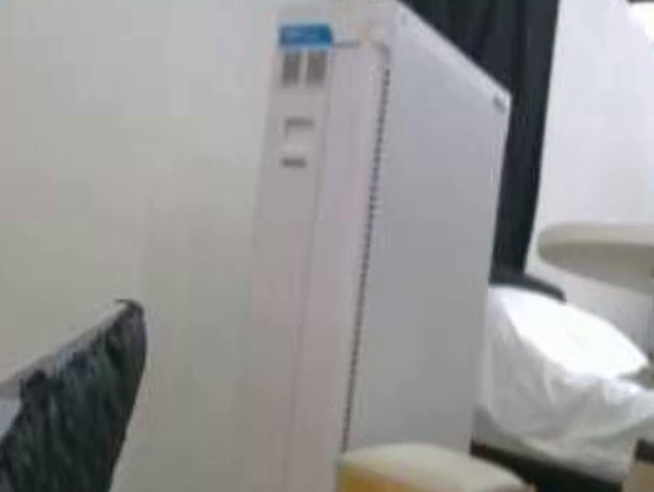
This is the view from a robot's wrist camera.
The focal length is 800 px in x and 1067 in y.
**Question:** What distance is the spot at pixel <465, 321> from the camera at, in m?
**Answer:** 1.79 metres.

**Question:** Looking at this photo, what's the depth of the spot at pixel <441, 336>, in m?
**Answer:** 1.71 metres.

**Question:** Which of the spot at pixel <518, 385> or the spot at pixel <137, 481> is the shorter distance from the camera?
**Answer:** The spot at pixel <137, 481>.

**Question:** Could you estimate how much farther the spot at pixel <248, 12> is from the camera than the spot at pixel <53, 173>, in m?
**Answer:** 0.39 metres.

